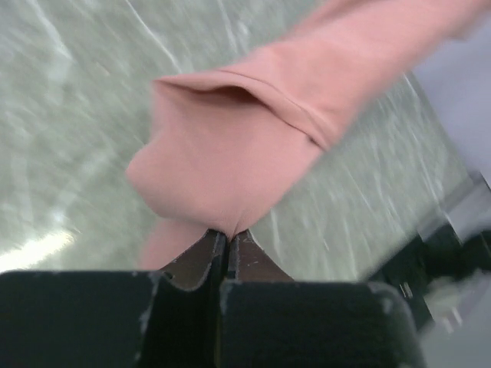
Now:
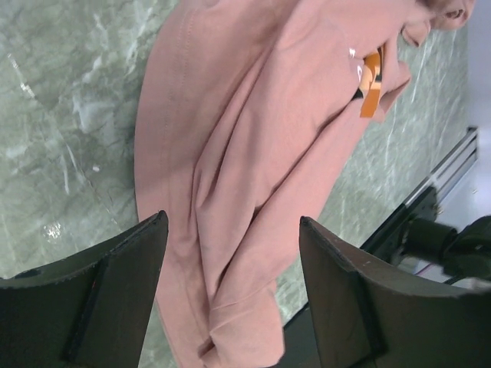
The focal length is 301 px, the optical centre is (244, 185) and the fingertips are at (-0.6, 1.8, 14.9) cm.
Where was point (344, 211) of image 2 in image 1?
[350, 232]
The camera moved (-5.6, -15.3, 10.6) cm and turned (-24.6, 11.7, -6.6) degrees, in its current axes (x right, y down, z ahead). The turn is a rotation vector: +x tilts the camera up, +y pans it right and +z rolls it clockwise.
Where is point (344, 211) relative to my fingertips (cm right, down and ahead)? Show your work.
Same point in image 1: (350, 232)
Lens distortion: small
Without the rotation = (350, 232) rotated by (24.6, -11.7, 6.6) degrees = (287, 109)
Shift in y = 109 - 211 = -102 px
Pixels from centre = 109 - 185 = -76 px
Depth = (focal length * move down - pixels from centre * move ahead) / shift = (301 * (-15.3) - (-76) * 10.6) / (-102) = (-4605.3 - (-805.6)) / (-102) = -3799.7 / (-102) = 37.3 cm
Right of the camera ≈ 12.5 cm
Down from the camera ≈ 3.1 cm
Offset = (right, down, depth) - fingertips = (12.5, 3.1, 37.3) - (-0.6, 1.8, 14.9) = (13.1, 1.3, 22.4) cm
Would closing now pinch that exact spot? no
